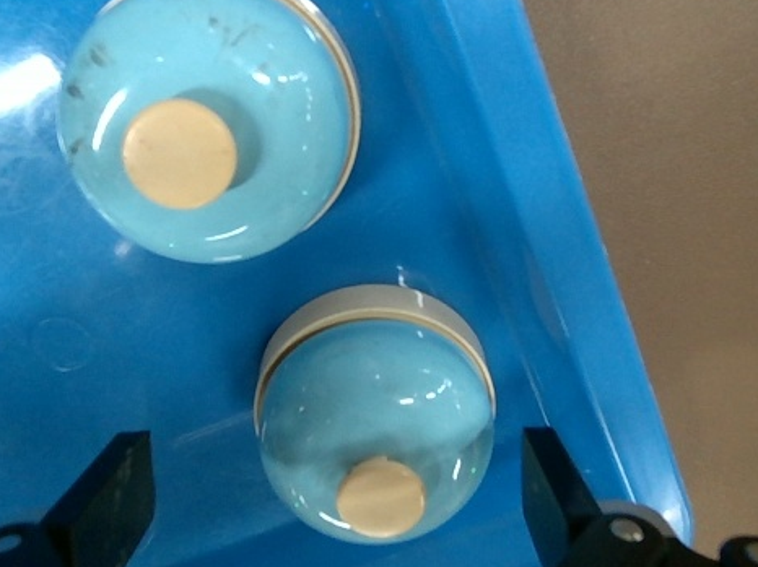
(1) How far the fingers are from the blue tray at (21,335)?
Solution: 8.9 centimeters
